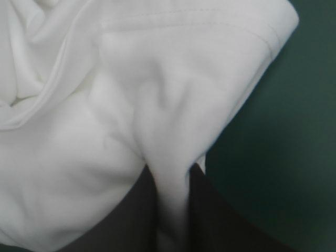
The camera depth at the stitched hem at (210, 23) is 5.3 inches.
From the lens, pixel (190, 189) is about 3.7 inches away.
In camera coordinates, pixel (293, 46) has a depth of 5.6 inches.
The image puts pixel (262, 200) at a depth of 5.7 inches.
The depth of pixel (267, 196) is 5.6 inches.
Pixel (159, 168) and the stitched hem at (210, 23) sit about 3.1 inches from each other.
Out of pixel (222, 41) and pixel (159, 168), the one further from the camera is pixel (222, 41).
